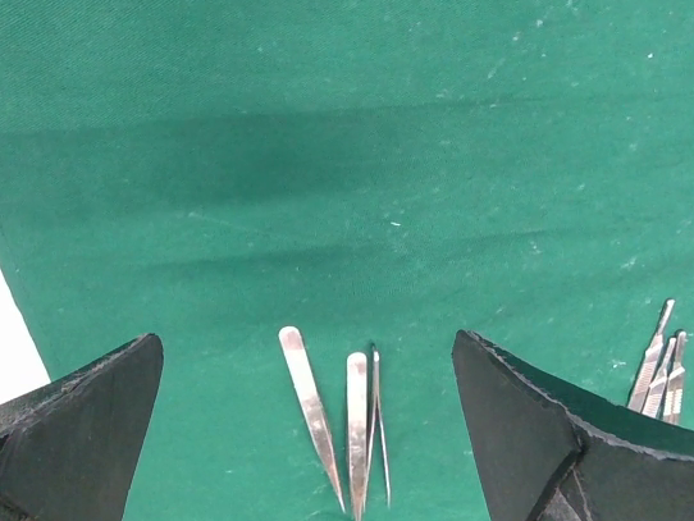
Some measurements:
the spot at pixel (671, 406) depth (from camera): 30.1 centimetres
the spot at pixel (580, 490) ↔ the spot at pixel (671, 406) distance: 28.1 centimetres
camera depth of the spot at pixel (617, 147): 21.0 centimetres
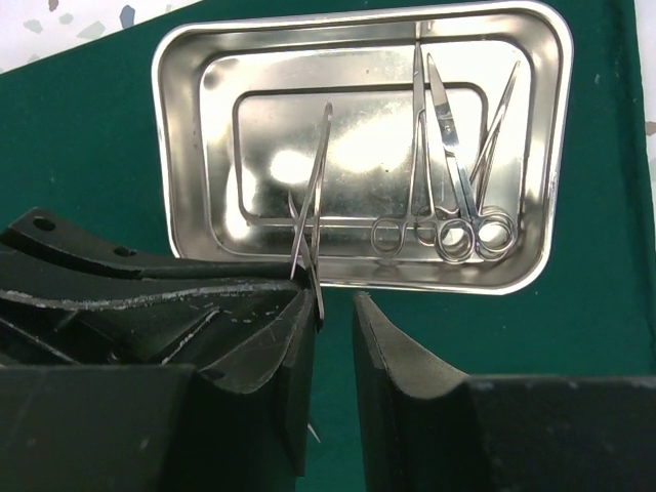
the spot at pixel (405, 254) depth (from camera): 28.7 centimetres
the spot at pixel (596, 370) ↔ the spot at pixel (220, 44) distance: 34.0 centimetres
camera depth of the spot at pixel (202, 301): 15.0 centimetres
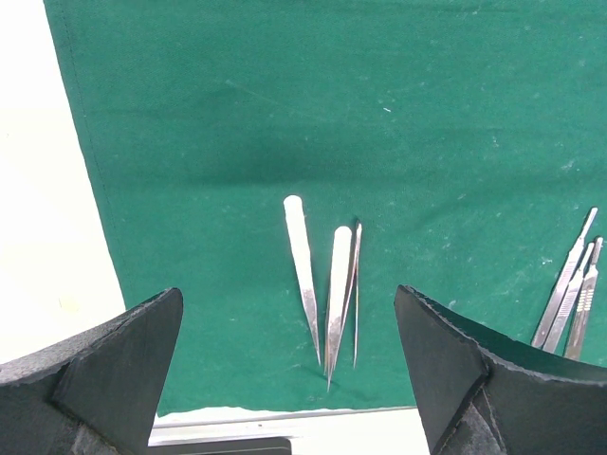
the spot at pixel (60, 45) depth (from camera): 17.2 centimetres
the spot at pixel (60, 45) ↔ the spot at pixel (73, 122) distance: 3.6 centimetres
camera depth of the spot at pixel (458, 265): 25.2 centimetres
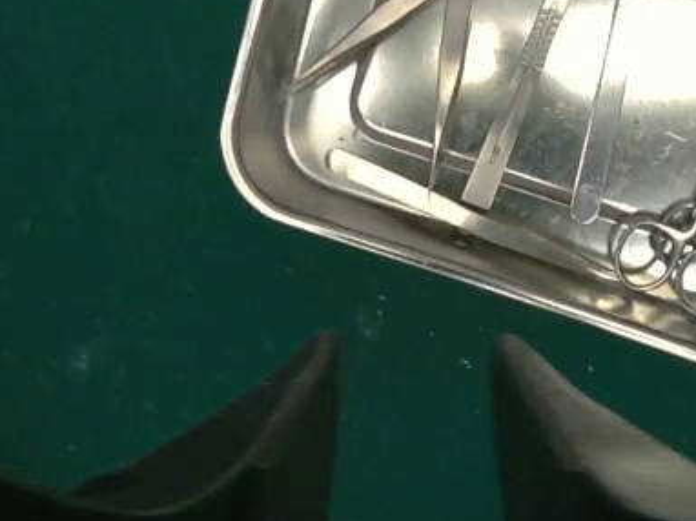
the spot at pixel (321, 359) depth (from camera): 13.0 centimetres
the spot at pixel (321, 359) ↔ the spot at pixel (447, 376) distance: 19.1 centimetres
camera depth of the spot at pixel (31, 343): 35.5 centimetres
